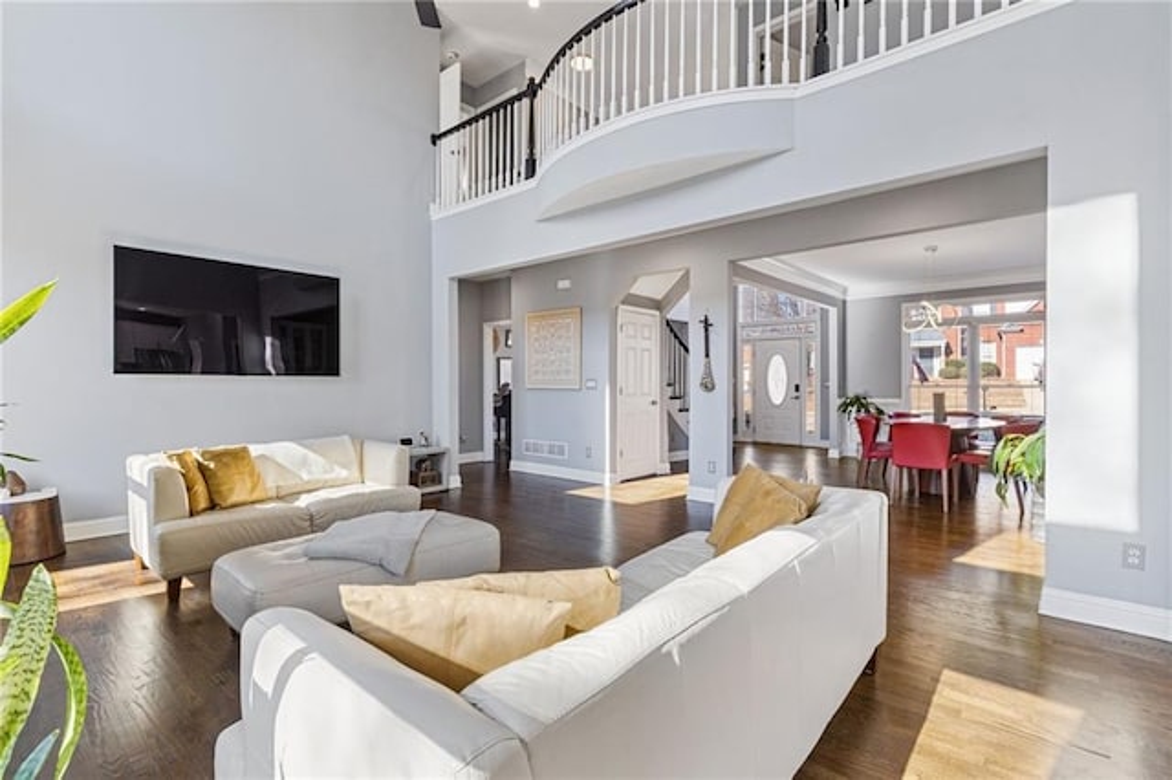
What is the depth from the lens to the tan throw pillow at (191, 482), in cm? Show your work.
Edges: (178, 450), (203, 512)
Physical size across the line of sight: about 39.8 cm
Apparent size = sqrt((203 - 178)^2 + (512 - 450)^2) = 67 px
Focal length: about 590 px
Distance = focal length * physical size / apparent size = 590 * 39.8 / 67 = 350.5 cm
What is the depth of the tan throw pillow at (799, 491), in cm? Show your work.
Edges: (772, 473), (811, 512)
Physical size across the line of sight: about 23.0 cm
Apparent size = sqrt((811 - 772)^2 + (512 - 473)^2) = 55 px
Distance = focal length * physical size / apparent size = 590 * 23.0 / 55 = 246.7 cm
